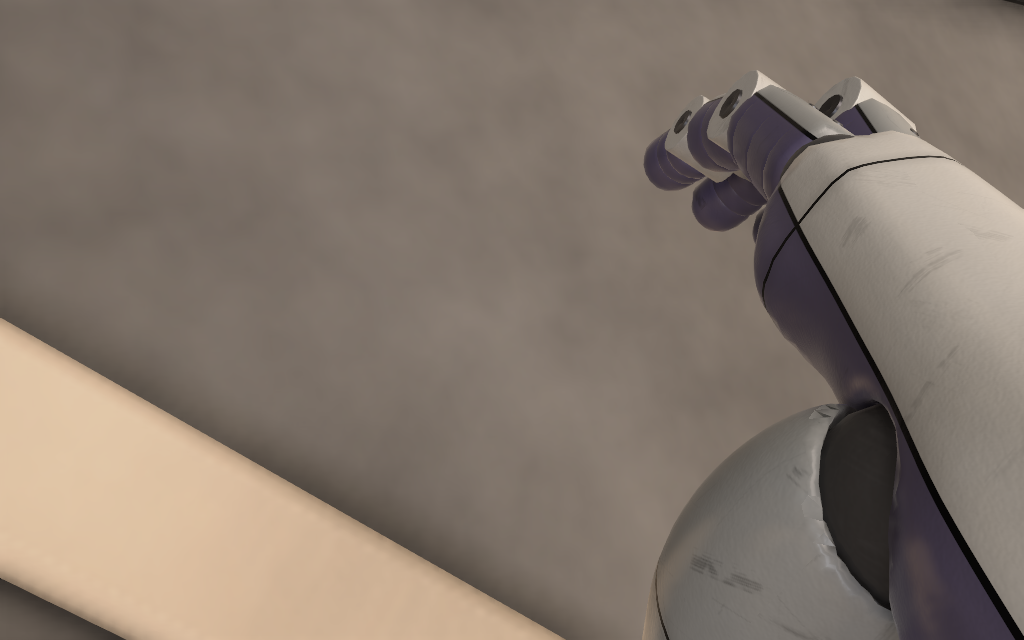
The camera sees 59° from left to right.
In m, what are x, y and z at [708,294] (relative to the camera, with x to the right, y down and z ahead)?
(0.093, -0.012, 0.434)

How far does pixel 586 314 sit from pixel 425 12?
152mm

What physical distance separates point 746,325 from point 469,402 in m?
0.161

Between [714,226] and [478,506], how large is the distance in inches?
6.11

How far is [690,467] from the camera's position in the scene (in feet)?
1.284

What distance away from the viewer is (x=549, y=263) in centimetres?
39.1

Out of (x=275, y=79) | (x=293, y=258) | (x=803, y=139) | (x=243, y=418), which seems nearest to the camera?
(x=803, y=139)

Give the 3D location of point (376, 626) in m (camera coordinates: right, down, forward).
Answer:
(-0.041, 0.093, 0.278)

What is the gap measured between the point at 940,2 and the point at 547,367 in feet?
1.586

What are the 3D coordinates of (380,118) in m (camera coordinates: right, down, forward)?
(-0.054, -0.082, 0.372)

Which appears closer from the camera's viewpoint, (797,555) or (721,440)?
(797,555)

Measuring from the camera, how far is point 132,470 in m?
0.258

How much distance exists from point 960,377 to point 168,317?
0.870ft

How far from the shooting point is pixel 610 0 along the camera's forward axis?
0.473 metres

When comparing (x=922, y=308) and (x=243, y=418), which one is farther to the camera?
(x=243, y=418)

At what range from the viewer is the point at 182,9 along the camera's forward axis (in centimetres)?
34.3

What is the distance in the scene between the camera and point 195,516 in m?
0.263

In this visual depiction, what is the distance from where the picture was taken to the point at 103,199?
303 millimetres

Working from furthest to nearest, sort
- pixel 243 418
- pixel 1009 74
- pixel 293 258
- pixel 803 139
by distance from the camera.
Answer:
pixel 1009 74
pixel 293 258
pixel 243 418
pixel 803 139

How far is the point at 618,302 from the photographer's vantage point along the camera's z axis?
0.403 m

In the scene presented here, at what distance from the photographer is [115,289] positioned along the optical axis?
0.969 feet

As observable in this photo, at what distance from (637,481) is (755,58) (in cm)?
27.4
